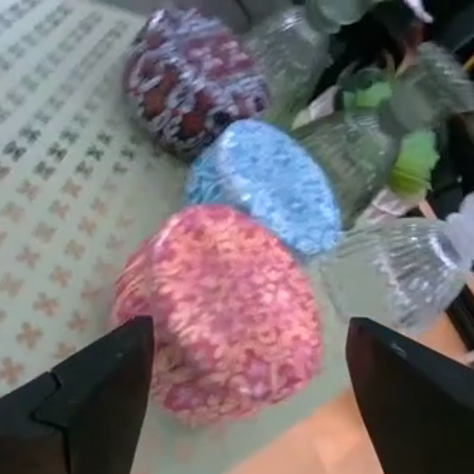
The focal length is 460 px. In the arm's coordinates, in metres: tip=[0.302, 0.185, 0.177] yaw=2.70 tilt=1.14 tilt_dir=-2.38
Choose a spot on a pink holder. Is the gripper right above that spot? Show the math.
Pink holder: pixel (224, 309)
Spot straight below the gripper: (211, 358)
Gap right in the image ≈ 0.003 m
Gap up in the image ≈ 0.015 m
Image right, in the arm's axes = (cos(yaw), sin(yaw)) = (cos(2.70), sin(2.70)) = (-0.904, 0.427)
Image up, in the arm's axes = (-sin(yaw), cos(yaw)) = (-0.427, -0.904)
Move = gap right × image right + gap up × image up = 0.003 × (-0.904, 0.427) + 0.015 × (-0.427, -0.904) = (-0.009, -0.012) m
Target = tip + move = (0.302, 0.185) + (-0.009, -0.012) = (0.293, 0.173) m
Distance to move = √((-0.009)² + (-0.012)²) = 0.015 m
Lined up (within 0.02 m)? 0.015 < 0.02, so yes
